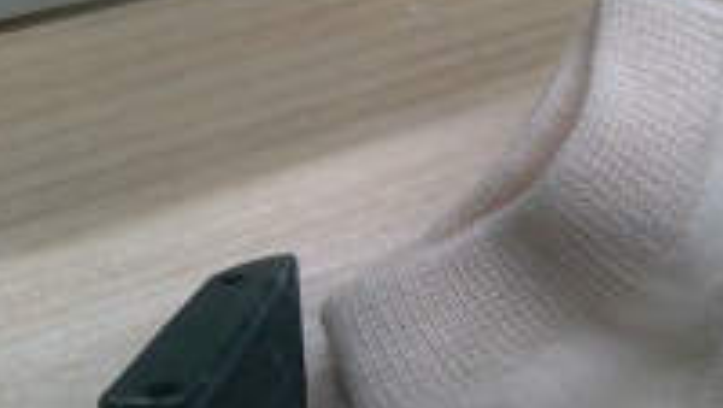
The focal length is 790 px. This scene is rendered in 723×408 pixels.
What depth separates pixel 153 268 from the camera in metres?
0.122

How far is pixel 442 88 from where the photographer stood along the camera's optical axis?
0.139 meters

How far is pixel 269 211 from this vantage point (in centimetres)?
12.7

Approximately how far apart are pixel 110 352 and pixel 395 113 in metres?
0.059

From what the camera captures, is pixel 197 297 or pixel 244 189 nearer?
pixel 197 297

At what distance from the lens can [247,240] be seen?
4.90 inches

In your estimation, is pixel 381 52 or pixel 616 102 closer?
pixel 616 102

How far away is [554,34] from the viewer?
0.479ft

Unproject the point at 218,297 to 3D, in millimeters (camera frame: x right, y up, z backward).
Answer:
(-15, -10, -86)

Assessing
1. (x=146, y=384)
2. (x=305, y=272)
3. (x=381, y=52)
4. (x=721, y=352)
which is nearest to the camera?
(x=146, y=384)

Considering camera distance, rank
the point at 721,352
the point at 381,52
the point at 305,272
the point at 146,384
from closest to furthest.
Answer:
1. the point at 146,384
2. the point at 721,352
3. the point at 305,272
4. the point at 381,52

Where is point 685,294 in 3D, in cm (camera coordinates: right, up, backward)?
(4.2, -1.2, -9.7)

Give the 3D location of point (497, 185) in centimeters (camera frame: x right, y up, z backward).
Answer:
(1.8, 0.2, -10.1)

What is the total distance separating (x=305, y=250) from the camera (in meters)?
0.123

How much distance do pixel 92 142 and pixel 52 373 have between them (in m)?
0.039

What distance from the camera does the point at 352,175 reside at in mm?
130

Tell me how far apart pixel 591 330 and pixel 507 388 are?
1.3cm

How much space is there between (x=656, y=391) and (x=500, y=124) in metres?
0.056

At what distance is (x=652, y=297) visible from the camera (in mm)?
97

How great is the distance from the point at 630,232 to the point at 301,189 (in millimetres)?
56

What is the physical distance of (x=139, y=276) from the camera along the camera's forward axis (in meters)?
0.122

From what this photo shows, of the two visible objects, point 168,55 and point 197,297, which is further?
point 168,55
